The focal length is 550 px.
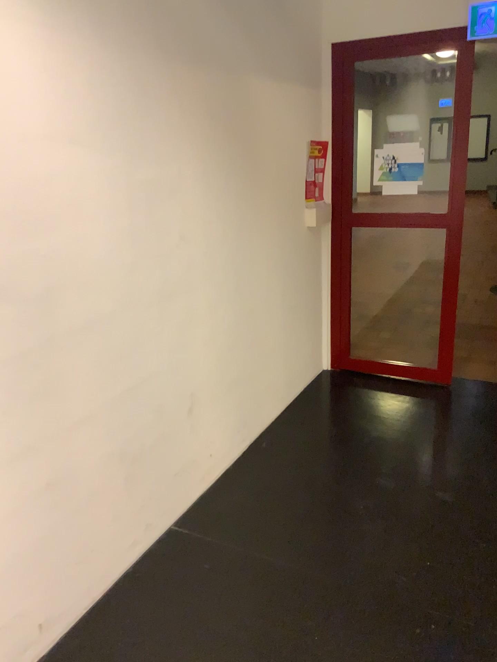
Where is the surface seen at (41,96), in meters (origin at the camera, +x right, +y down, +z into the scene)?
(-0.57, -0.64, 1.54)

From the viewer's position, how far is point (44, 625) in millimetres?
1770

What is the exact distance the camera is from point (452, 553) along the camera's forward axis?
2131 millimetres

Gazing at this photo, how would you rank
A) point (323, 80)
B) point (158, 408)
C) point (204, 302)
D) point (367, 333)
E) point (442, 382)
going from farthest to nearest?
1. point (367, 333)
2. point (442, 382)
3. point (323, 80)
4. point (204, 302)
5. point (158, 408)

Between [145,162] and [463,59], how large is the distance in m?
2.08

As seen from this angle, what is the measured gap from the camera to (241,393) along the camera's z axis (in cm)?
286

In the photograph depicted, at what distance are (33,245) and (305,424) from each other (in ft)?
6.62

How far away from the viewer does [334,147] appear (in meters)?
3.46

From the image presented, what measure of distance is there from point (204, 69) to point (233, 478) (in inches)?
72.7

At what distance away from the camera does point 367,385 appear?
366cm

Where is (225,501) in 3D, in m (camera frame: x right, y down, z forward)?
(-0.10, 0.81, 2.50)

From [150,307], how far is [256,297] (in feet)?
2.92

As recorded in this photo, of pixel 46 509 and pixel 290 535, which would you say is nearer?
pixel 46 509

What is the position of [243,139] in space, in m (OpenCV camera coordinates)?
(-0.02, -0.87, 2.61)

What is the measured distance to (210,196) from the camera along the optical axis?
240 cm

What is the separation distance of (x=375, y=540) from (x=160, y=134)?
1786mm

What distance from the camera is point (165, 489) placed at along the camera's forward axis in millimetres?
2330

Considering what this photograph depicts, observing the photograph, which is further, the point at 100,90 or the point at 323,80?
the point at 323,80

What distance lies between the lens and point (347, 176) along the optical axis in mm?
3561

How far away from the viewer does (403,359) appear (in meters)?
4.11

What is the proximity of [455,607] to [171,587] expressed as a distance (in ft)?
3.27

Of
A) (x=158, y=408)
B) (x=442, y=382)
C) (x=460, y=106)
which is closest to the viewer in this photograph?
(x=158, y=408)

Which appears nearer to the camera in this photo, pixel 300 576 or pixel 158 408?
pixel 300 576
